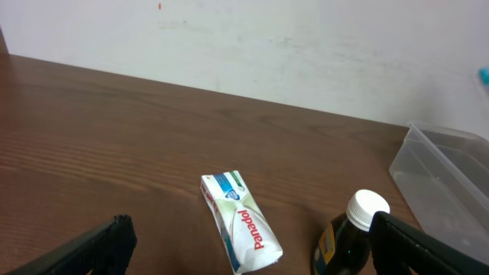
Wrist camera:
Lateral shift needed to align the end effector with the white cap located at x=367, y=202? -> 10.2 centimeters right
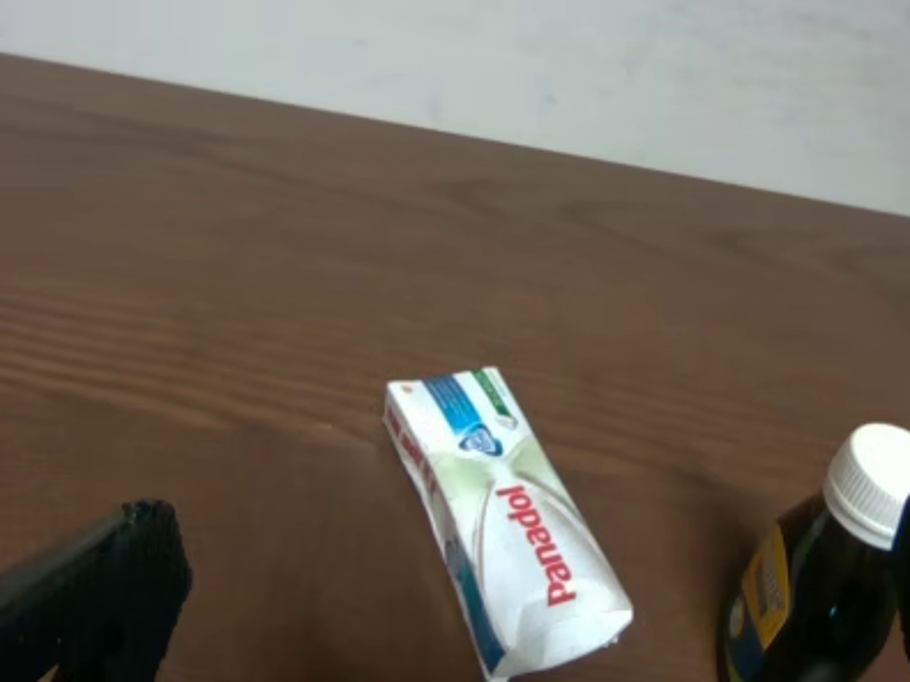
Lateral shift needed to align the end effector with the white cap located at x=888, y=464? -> 10.1 centimeters right
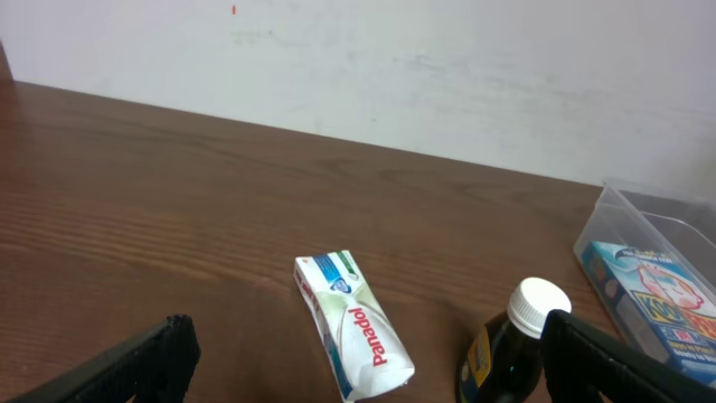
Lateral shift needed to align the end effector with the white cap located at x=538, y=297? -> 10.1 centimeters right
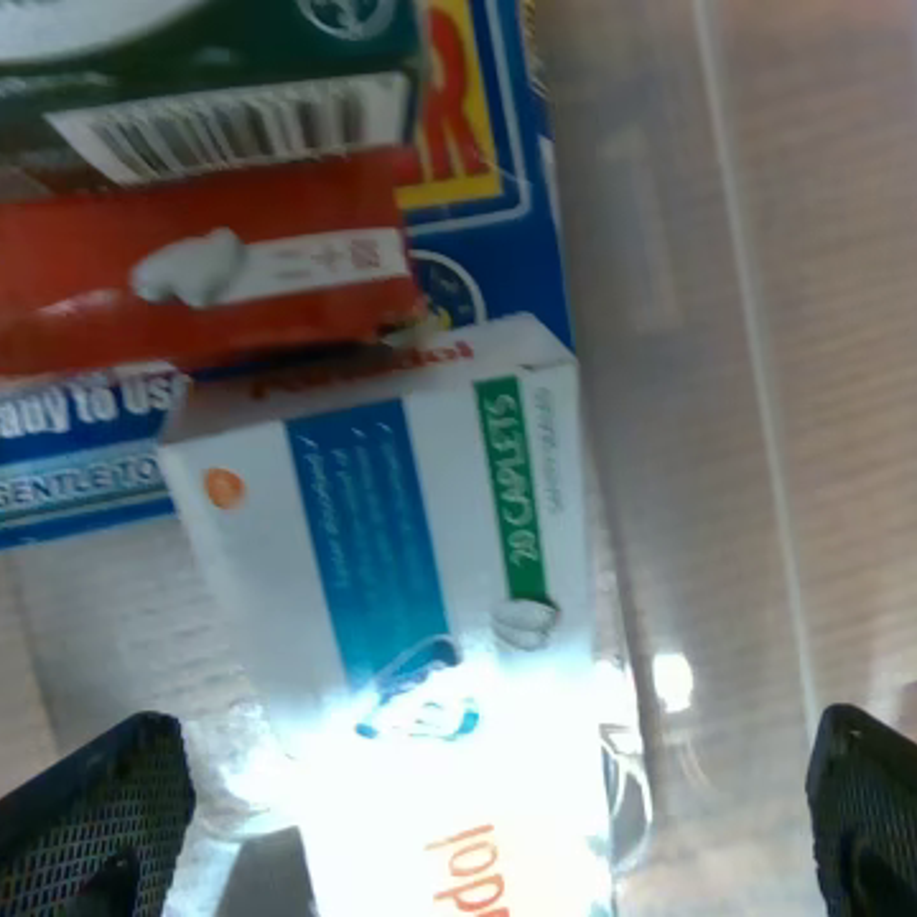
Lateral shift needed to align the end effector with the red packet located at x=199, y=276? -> 3.1 centimeters left
